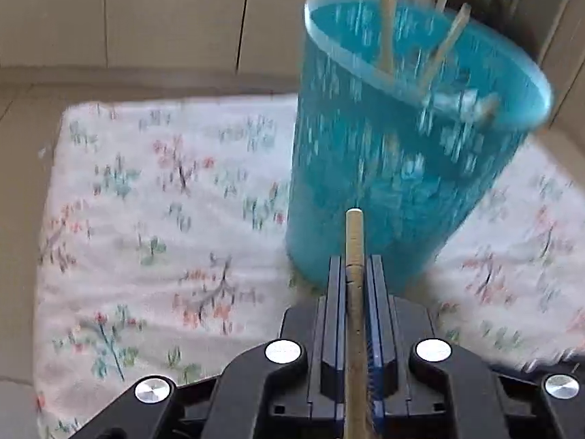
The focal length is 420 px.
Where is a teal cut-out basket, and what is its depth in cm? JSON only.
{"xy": [386, 148], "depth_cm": 17.9}
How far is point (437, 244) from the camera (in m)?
0.234
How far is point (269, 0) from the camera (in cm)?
99.2
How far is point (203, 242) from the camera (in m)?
0.268
